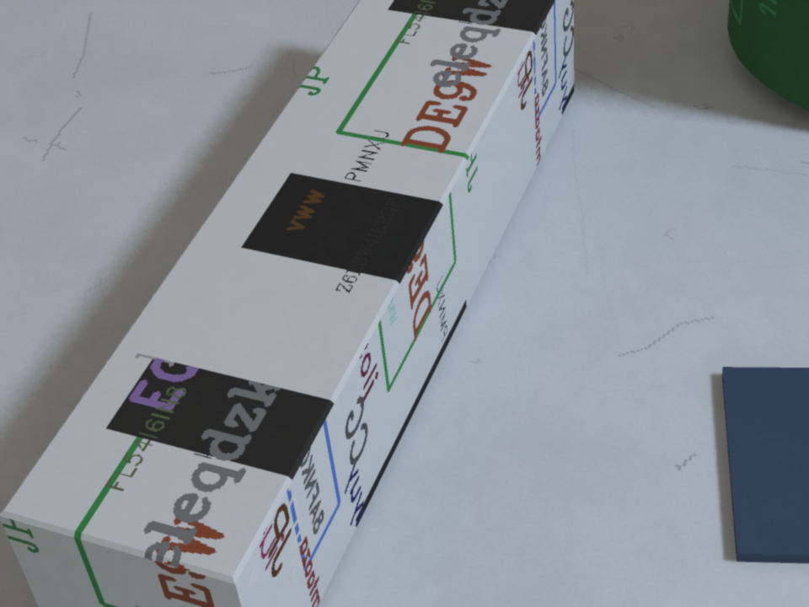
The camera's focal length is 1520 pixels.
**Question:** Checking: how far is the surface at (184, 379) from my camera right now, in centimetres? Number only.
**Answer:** 28.6

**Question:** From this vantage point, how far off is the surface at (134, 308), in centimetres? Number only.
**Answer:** 35.9

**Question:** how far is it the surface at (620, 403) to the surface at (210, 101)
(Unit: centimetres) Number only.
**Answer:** 15.4

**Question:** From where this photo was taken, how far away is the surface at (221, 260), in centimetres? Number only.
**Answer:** 30.9

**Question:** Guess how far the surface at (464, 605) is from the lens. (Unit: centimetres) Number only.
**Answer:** 29.2

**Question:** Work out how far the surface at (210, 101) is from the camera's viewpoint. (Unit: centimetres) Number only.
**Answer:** 41.5

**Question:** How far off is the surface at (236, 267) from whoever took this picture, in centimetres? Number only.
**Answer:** 30.7

